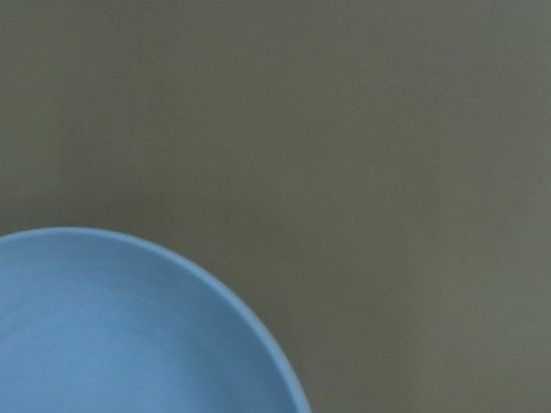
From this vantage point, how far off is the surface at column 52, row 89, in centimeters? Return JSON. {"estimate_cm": 27.9}
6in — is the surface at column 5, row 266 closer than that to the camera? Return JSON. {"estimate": false}
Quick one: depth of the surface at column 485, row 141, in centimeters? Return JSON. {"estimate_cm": 24.0}
